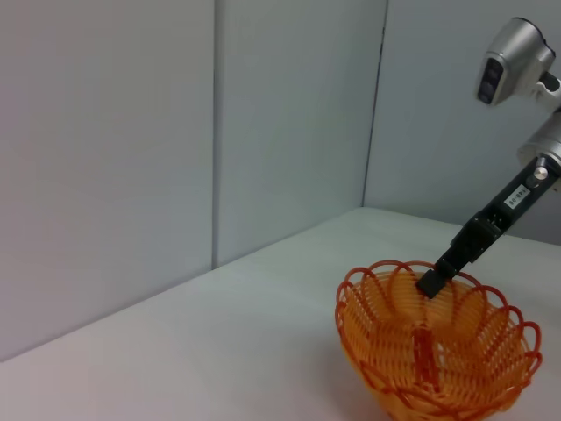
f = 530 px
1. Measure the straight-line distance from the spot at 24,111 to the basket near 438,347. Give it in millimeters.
359 millimeters
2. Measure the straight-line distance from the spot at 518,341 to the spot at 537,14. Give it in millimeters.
547 millimeters
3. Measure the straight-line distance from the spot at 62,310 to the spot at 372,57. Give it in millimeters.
614 millimeters
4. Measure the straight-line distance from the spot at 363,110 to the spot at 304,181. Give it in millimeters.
193 millimeters
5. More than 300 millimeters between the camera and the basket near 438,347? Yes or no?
yes
